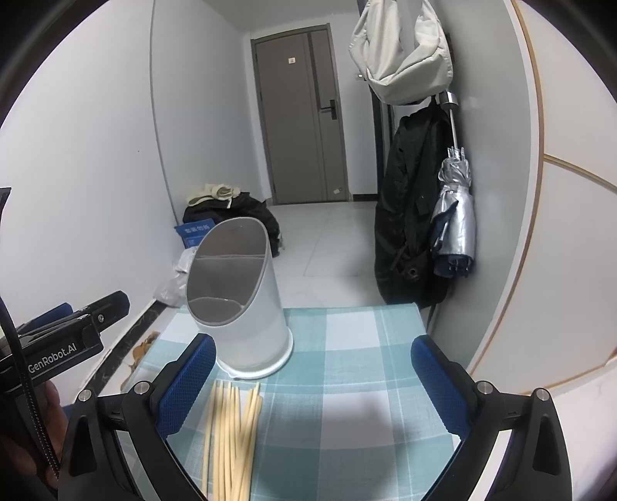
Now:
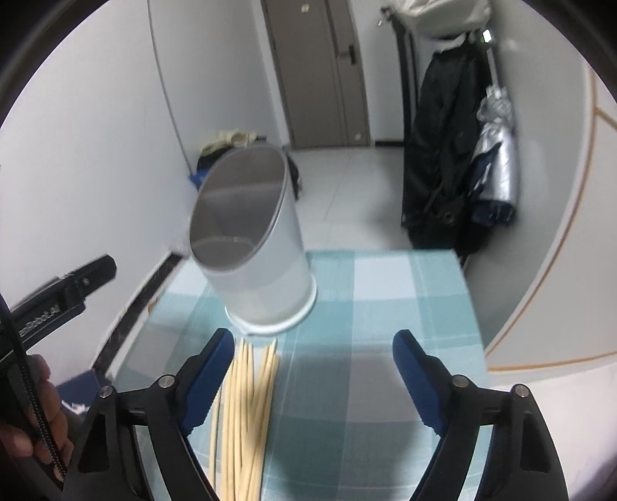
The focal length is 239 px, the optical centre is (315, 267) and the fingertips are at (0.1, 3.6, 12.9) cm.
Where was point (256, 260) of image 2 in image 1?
[243, 317]
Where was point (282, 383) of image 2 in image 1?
[264, 419]
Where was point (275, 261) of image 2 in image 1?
[259, 318]
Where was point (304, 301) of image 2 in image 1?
[283, 351]
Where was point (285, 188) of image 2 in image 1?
[266, 259]
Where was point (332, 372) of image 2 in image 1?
[308, 409]
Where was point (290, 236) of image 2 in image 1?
[271, 295]
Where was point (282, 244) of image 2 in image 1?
[264, 303]
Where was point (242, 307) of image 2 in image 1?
[230, 355]
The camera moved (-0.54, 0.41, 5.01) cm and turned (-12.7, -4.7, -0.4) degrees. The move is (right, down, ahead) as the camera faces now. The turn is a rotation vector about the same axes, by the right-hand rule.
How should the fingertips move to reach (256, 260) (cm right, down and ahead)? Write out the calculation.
In image 1: (243, 317)
Lens distortion: small
With the camera's turn undone = (243, 317) rotated by (12.7, 4.7, 0.4) degrees = (265, 262)
Parallax in x = 265 - 256 = 9 px, too small to triangulate
Depth by eye: about 18.7 cm
Right of the camera = (x - centre x) * depth / focal length = (256 - 315) * 18.7 / 239 = -4.6 cm
Down from the camera = (y - centre y) * depth / focal length = (260 - 267) * 18.7 / 239 = -0.5 cm
Offset = (right, down, depth) - fingertips = (-4.6, -0.5, 18.7) - (0.1, 3.6, 12.9) = (-4.7, -4.1, 5.8) cm
Between the fingers? no
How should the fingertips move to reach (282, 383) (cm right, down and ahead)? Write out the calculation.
In image 1: (264, 419)
Lens distortion: too large to triangulate
Depth by eye: about 21.1 cm
Right of the camera: about -3.2 cm
Down from the camera: about 11.2 cm
Offset = (right, down, depth) - fingertips = (-3.2, 11.2, 21.1) - (0.1, 3.6, 12.9) = (-3.3, 7.6, 8.2) cm
Between the fingers? no
